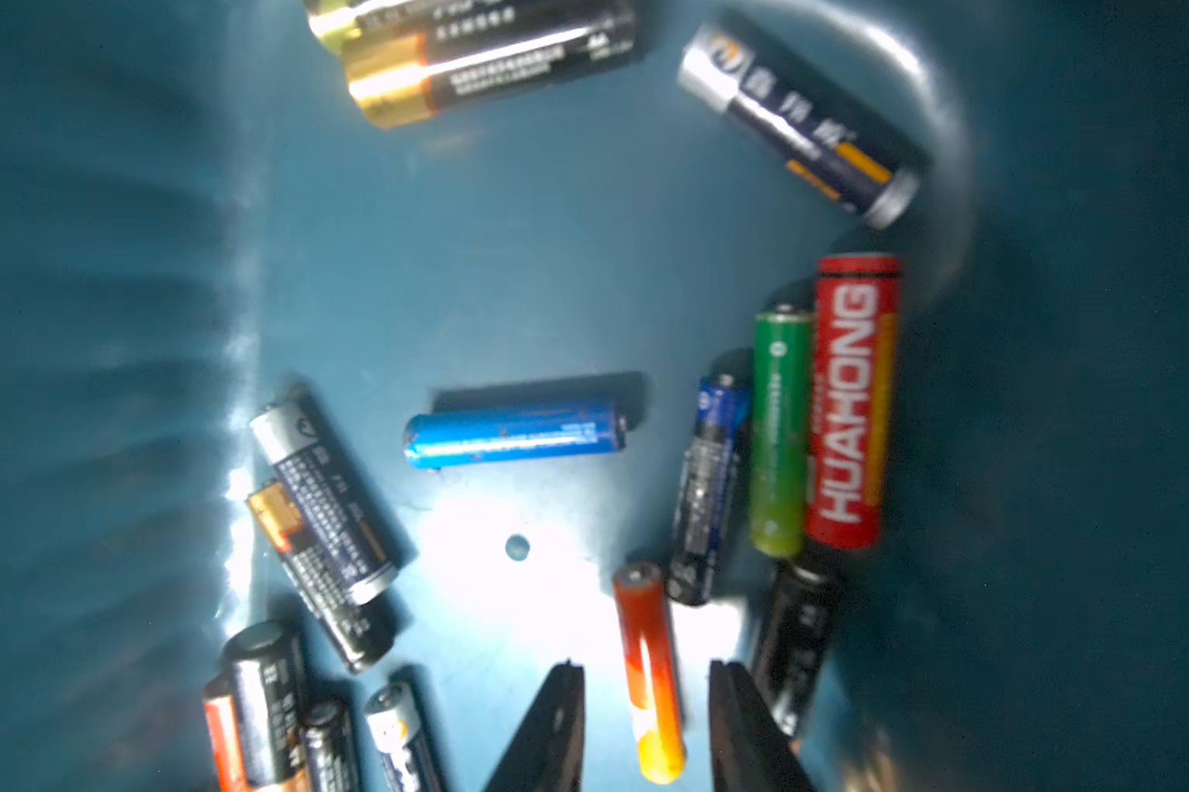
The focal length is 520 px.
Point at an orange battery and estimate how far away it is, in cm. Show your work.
Position in the image: (639, 625)
Endpoints: (636, 561), (668, 783)
Span in pixels = √((668 − 636)² + (783 − 561)²) = 224 px
Physical span ≈ 4.5 cm
Distance from the camera = focal length × physical span / span in pixels = 520 × 4.5 / 224 = 10.4 cm
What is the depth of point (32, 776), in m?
0.089
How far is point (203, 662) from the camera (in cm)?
11.7
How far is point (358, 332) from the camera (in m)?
0.106
